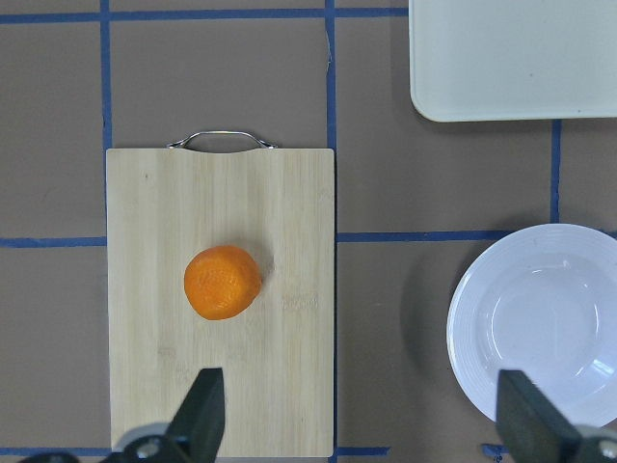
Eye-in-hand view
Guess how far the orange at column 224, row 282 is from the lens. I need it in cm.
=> 41.9
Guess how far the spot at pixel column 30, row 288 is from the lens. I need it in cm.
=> 49.4
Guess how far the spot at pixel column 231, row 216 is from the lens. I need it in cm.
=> 47.3
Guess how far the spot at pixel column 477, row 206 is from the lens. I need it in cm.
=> 48.5
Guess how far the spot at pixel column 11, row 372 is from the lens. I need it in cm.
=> 49.9
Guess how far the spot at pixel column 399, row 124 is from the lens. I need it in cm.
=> 48.1
